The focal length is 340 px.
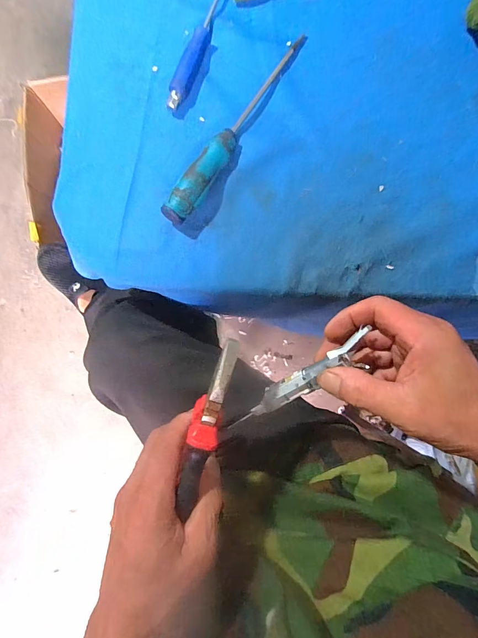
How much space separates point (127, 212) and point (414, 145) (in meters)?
0.308

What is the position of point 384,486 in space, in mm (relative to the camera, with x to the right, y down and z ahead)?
(146, 167, 344)

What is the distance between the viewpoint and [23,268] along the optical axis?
99.5 cm

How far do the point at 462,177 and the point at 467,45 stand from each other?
14.3 centimetres

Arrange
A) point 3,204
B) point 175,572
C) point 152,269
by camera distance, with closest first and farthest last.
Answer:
1. point 175,572
2. point 152,269
3. point 3,204

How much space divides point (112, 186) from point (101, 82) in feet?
0.385

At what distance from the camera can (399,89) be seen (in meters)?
0.364

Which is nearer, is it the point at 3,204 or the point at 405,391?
the point at 405,391

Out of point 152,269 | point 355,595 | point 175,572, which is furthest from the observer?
point 152,269

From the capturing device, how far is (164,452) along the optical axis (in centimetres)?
24.5

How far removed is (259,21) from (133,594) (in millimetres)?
534

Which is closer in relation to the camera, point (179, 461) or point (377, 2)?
point (179, 461)

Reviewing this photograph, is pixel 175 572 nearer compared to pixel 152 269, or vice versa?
pixel 175 572

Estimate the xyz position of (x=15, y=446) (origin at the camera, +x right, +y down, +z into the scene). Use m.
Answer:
(-0.617, 0.351, 0.947)

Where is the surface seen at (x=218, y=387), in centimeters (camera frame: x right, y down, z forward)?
(-1.4, 4.6, 23.2)

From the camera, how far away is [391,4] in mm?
376

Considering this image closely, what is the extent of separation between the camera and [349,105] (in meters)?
0.365

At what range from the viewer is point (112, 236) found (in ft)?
1.165

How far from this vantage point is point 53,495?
3.098 feet

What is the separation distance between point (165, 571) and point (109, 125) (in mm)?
407

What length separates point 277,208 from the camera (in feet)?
1.170

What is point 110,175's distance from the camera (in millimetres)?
362

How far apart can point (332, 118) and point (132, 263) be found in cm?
26.0
